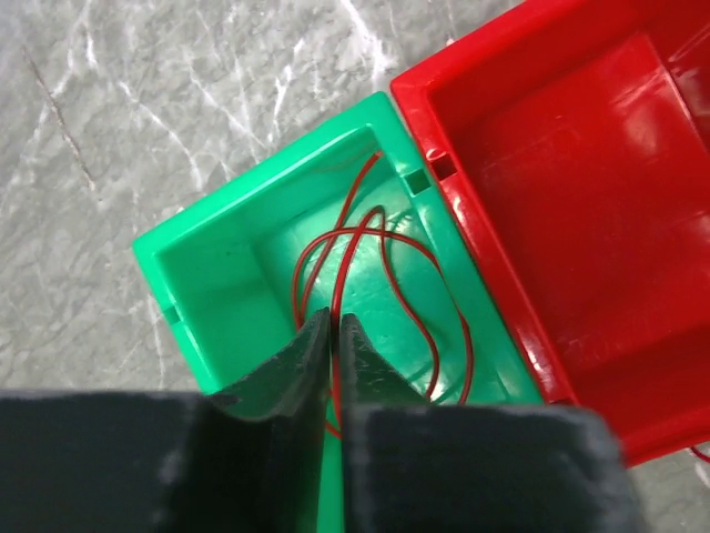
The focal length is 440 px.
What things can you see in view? I can see a green bin, a red bin, a thin red cable, a grey marbled surface and dark gripper fingers.
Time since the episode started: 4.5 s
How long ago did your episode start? The episode started 4.5 seconds ago.
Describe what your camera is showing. Dark gripper fingers hold a thin red cable above a green bin, with a red bin beside it on a grey marbled surface.
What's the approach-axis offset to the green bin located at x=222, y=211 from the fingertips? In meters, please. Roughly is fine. 0.04
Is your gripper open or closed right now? My gripper is closed, with its fingertips pinched around a thin red cable.
